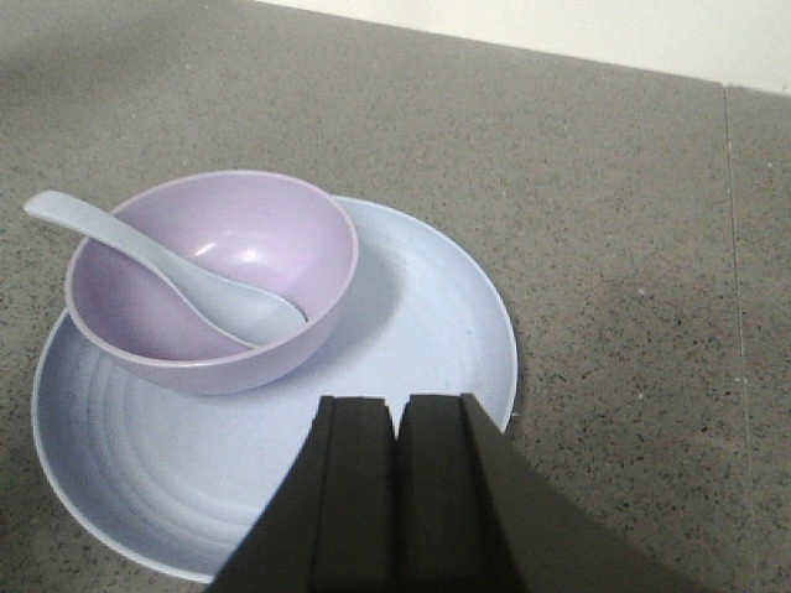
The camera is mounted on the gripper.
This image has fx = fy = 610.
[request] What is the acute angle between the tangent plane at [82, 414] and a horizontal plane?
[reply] Around 30°
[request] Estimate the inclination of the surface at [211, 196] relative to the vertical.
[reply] Around 19°
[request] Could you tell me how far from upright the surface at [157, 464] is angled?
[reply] Around 86°
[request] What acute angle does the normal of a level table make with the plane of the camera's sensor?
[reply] Around 47°
